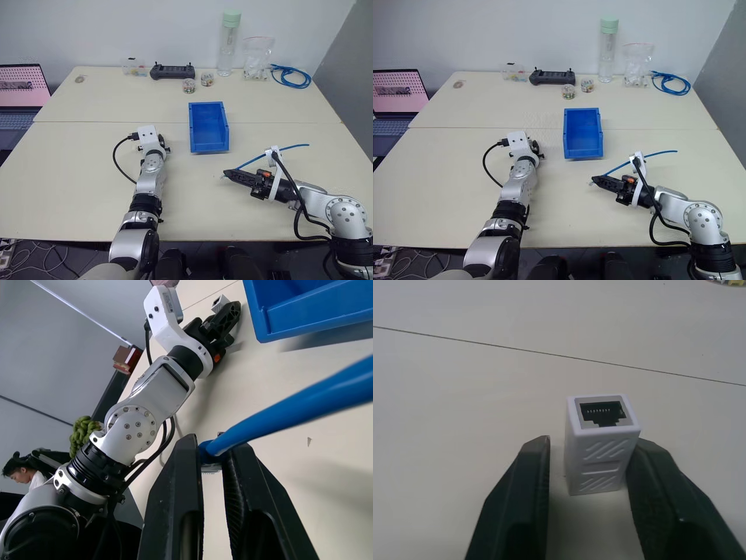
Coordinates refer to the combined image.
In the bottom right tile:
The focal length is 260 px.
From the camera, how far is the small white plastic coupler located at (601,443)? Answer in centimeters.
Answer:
~8 centimeters.
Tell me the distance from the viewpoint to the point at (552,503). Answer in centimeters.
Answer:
~9 centimeters.
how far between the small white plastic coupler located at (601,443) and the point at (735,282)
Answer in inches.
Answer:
~12 inches.
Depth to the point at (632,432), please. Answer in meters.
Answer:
~0.08 meters.
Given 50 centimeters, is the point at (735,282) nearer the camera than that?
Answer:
Yep.
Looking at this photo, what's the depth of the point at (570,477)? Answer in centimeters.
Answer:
~9 centimeters.
